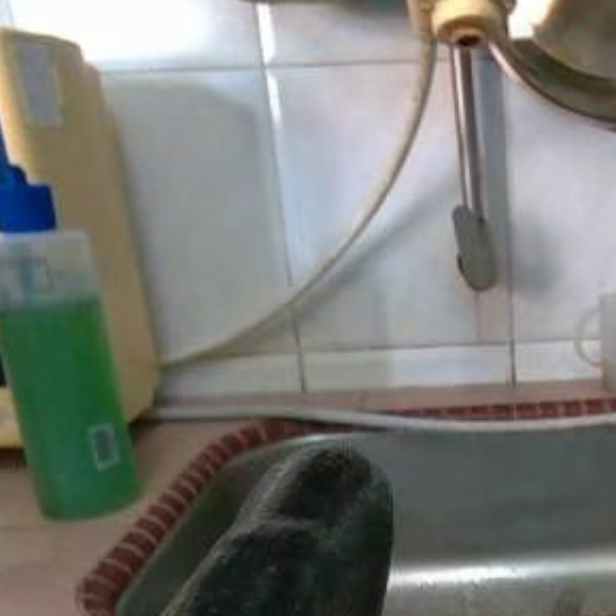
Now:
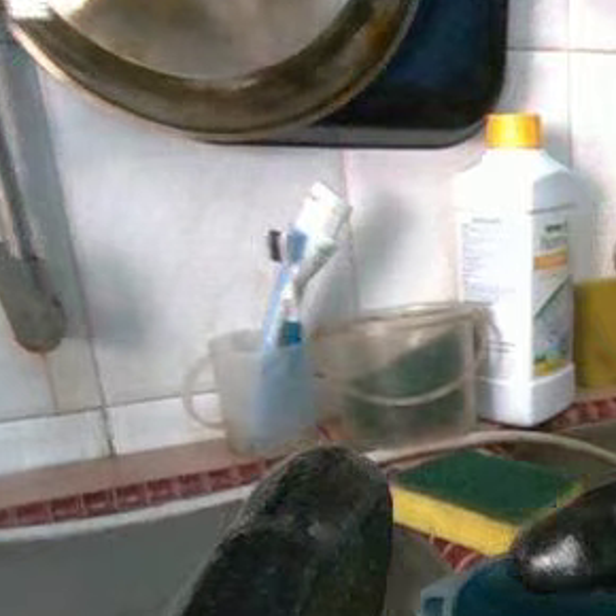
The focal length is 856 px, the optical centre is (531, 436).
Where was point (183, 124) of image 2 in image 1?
[603, 116]
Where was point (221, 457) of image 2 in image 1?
[596, 391]
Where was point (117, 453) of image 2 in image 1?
[517, 380]
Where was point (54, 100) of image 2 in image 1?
[511, 100]
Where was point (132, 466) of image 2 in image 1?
[527, 390]
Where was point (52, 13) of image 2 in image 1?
[521, 33]
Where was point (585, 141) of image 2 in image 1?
out of view
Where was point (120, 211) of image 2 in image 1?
[546, 186]
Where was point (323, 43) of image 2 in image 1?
out of view
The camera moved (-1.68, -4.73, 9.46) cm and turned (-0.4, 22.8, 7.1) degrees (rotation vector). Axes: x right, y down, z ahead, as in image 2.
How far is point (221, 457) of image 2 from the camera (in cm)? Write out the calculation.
Match in image 1: (596, 391)
Lens distortion: small
Corrected for the turn = (596, 391) rotated by (0.4, -22.8, -7.1) degrees = (239, 396)
Disparity in y = 396 - 457 = -61 px
Pixels from centre = 396 - 436 = -40 px
Depth = (focal length * move down - pixels from centre * move ahead) / disparity = (856 * (-4.73) - (-40) * 9.46) / (-61) = (-4048.88 - (-378.4)) / (-61) = -3670.48 / (-61) = 60.2 cm
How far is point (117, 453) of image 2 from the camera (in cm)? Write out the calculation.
Match in image 1: (517, 380)
Lens distortion: small
Corrected for the turn = (517, 380) rotated by (0.4, -22.8, -7.1) degrees = (147, 393)
Disparity in y = 393 - 453 = -60 px
Pixels from centre = 393 - 436 = -43 px
Depth = (focal length * move down - pixels from centre * move ahead) / disparity = (856 * (-4.73) - (-43) * 9.46) / (-60) = (-4048.88 - (-406.78)) / (-60) = -3642.1 / (-60) = 60.7 cm
